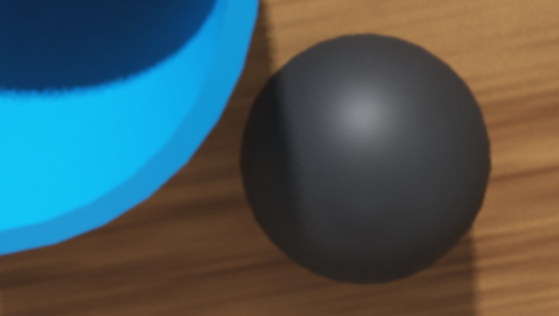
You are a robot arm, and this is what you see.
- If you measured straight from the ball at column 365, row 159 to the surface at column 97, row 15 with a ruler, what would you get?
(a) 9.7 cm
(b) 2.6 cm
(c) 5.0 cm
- (c)
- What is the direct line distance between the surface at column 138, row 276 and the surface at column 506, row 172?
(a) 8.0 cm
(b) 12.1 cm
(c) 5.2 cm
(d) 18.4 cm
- (a)
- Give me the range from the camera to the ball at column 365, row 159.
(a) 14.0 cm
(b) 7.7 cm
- (a)
